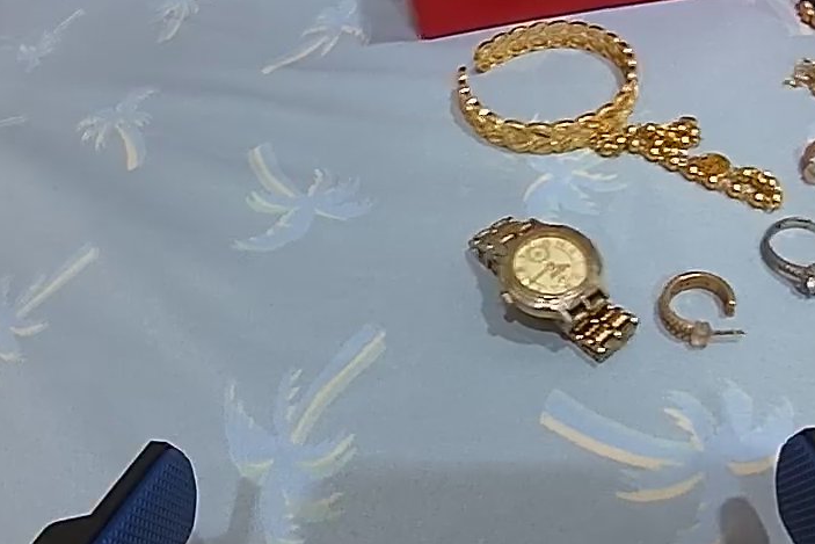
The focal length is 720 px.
Input: Can you confirm whether the gold watch is wider than 0.4 inches?
Output: yes
Input: Without touching the camera, which way should the gold watch be moved sideways so that it's centred horizontally in the frame?
Output: left
